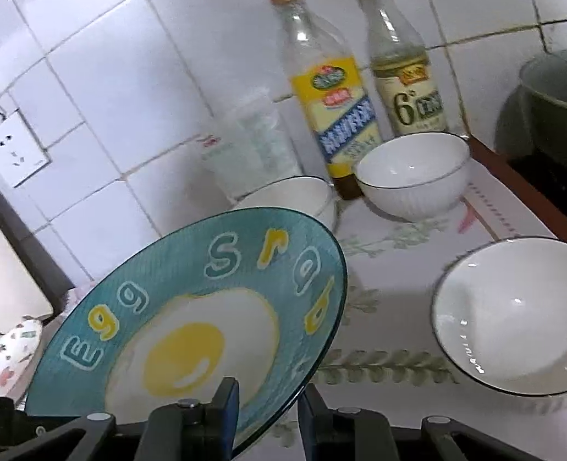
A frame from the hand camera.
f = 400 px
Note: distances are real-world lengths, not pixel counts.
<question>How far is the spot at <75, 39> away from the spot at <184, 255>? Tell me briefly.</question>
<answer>They're about 36.6 centimeters apart.</answer>
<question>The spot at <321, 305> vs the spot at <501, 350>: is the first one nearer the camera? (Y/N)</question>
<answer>Y.</answer>
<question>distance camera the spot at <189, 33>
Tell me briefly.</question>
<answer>The spot at <189, 33> sits about 43.3 centimeters away.</answer>
